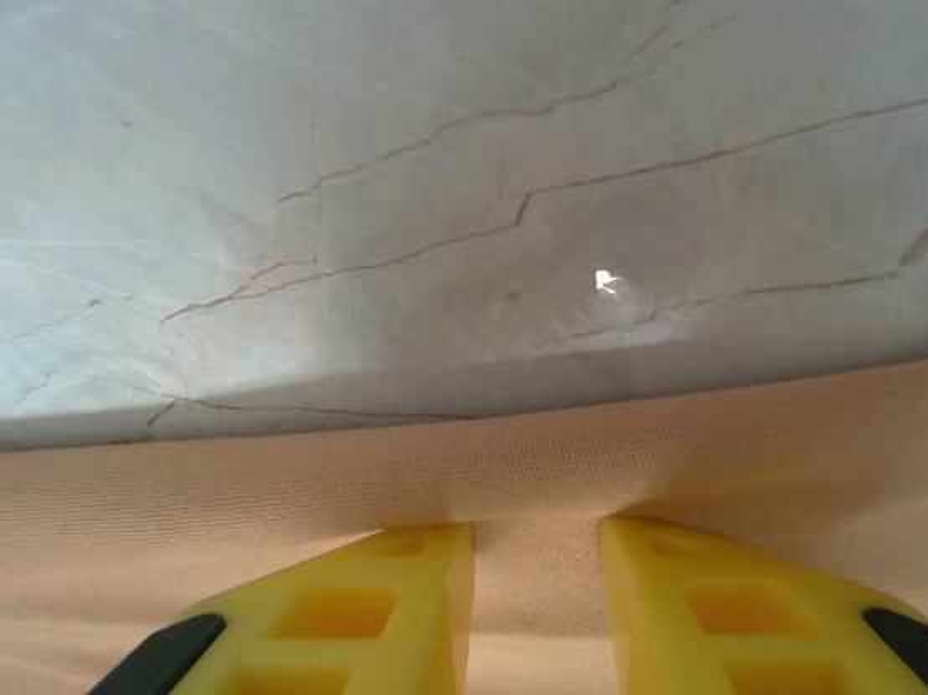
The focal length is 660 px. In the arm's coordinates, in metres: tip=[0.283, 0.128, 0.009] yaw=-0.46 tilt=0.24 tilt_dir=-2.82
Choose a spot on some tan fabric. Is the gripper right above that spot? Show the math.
Tan fabric: at (917, 481)
Going straight down, the gripper lands at: (538, 543)
Gap right in the image ≈ 0.042 m
Gap up in the image ≈ 0.024 m
Image right, in the arm's axes = (cos(yaw), sin(yaw)) = (cos(-0.46), sin(-0.46)) = (0.896, -0.444)
Image up, in the arm's axes = (-sin(yaw), cos(yaw)) = (0.444, 0.896)
Move = gap right × image right + gap up × image up = 0.042 × (0.896, -0.444) + 0.024 × (0.444, 0.896) = (0.048, 0.003) m
Target = tip + move = (0.283, 0.128) + (0.048, 0.003) = (0.331, 0.131) m
Distance to move = √(0.048² + 0.003²) = 0.048 m
Lined up (within 0.02 m)? 0.048 ≥ 0.02, so no
